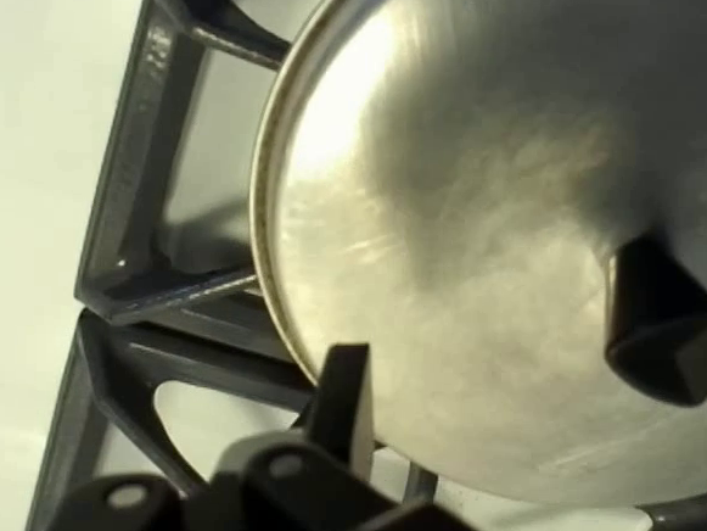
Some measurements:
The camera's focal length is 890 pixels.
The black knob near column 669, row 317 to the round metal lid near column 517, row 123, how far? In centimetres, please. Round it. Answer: about 5 centimeters
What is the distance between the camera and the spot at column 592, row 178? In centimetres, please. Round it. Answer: about 17 centimeters
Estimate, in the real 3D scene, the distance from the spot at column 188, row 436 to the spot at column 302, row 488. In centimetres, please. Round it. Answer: about 25 centimeters
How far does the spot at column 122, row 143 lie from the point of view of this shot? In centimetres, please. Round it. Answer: about 28 centimeters
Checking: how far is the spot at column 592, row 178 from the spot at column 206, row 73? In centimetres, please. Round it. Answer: about 15 centimeters
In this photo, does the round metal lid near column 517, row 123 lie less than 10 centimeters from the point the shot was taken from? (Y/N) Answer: N
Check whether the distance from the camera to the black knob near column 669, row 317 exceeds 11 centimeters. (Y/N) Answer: Y
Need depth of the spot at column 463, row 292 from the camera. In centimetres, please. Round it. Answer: about 19 centimeters
